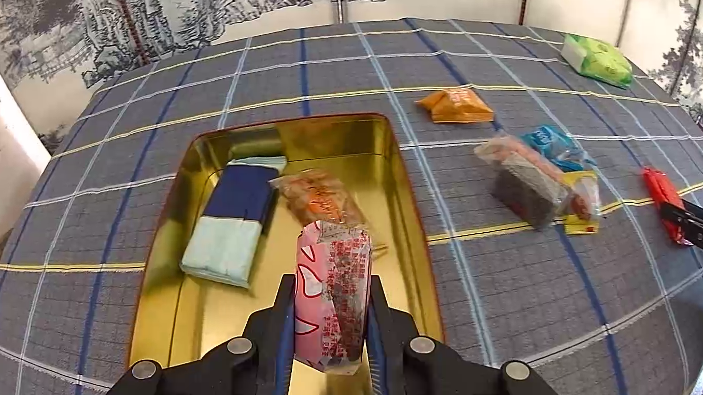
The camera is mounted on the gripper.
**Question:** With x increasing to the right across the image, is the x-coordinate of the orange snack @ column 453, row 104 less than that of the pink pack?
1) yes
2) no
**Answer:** 2)

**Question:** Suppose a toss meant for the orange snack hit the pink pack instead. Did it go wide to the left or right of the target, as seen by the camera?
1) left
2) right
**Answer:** 1)

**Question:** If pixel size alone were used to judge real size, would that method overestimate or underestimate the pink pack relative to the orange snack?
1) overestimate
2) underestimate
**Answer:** 1)

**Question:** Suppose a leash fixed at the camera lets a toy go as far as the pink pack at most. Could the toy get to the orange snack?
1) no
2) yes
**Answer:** 1)

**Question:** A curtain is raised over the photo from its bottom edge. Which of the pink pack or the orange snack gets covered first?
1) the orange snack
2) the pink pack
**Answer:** 2)

